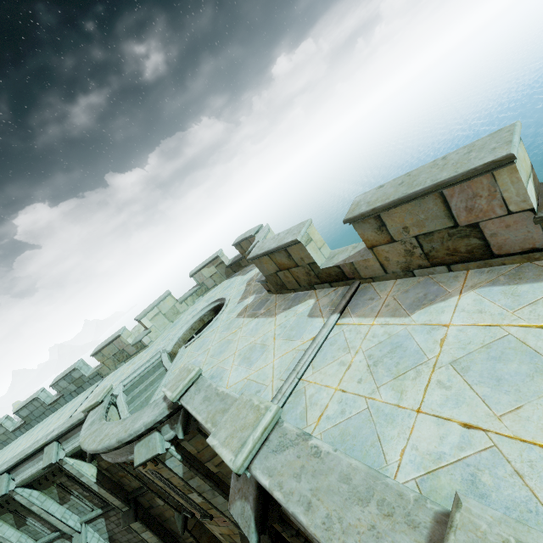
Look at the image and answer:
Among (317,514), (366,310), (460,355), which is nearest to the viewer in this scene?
(317,514)

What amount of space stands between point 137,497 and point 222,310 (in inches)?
405

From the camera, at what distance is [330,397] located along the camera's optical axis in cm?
372

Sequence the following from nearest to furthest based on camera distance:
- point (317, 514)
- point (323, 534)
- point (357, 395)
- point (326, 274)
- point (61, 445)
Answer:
point (323, 534)
point (317, 514)
point (357, 395)
point (326, 274)
point (61, 445)

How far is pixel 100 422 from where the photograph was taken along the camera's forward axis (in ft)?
28.7

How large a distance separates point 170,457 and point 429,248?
25.4 ft

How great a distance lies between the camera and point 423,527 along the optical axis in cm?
197

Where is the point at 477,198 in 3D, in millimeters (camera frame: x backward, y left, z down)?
(-3330, -2524, -890)

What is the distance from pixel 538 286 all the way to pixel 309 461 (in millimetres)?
3253

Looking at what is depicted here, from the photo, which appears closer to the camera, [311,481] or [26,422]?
[311,481]

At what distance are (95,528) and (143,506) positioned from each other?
3.35 m

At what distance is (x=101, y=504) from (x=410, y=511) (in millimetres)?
17109

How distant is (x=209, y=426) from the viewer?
4.69 meters

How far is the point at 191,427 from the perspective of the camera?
22.1ft

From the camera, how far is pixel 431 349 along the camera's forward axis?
3.31 m

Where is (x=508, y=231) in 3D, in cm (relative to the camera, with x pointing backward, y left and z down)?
(-335, -292, -50)

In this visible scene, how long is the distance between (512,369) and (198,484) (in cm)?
795

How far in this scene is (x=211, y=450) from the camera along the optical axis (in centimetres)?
737

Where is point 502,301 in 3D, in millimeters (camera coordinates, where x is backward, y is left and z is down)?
(-3227, -2748, 358)

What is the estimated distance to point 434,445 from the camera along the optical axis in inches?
98.0

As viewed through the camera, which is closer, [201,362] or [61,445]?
[201,362]

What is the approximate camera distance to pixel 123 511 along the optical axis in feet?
41.0
